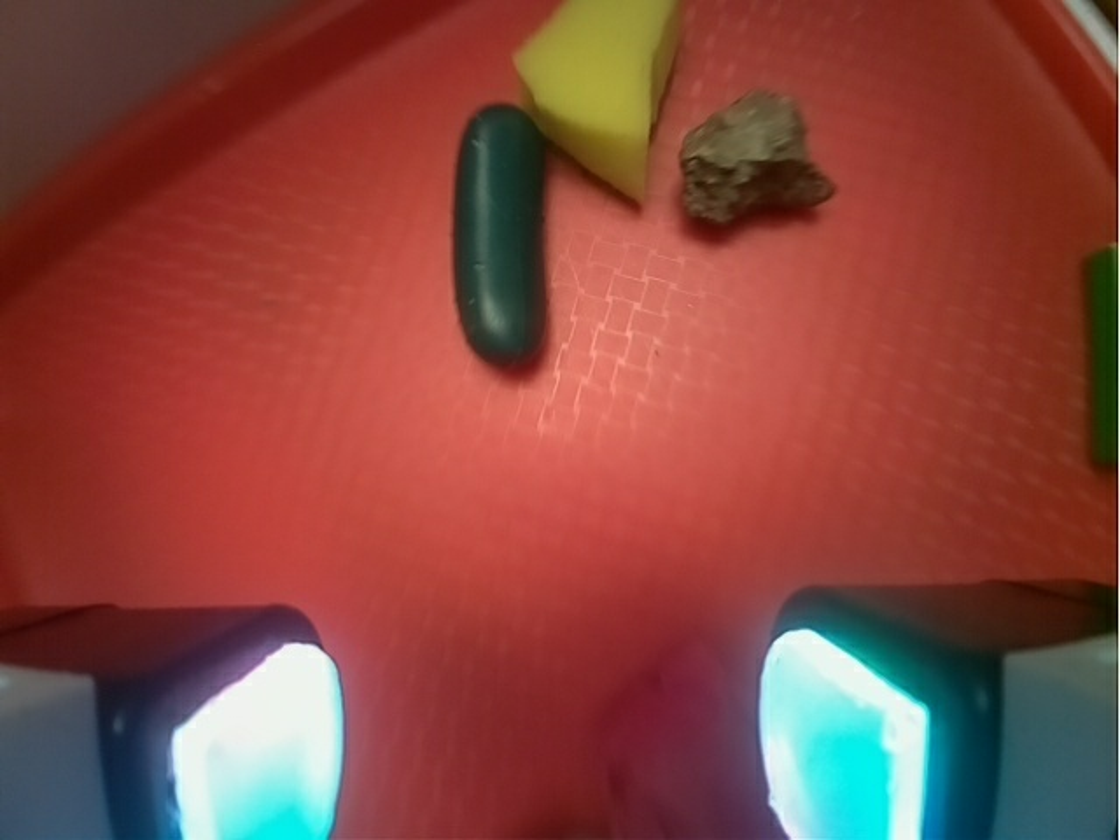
The true width of the plastic pickle at x=501, y=230 is 0.025 metres.
The depth of the yellow sponge wedge at x=608, y=79 is 0.144 metres.
The brown rock at x=753, y=158 and the yellow sponge wedge at x=608, y=79 sit about 0.042 metres from each other.
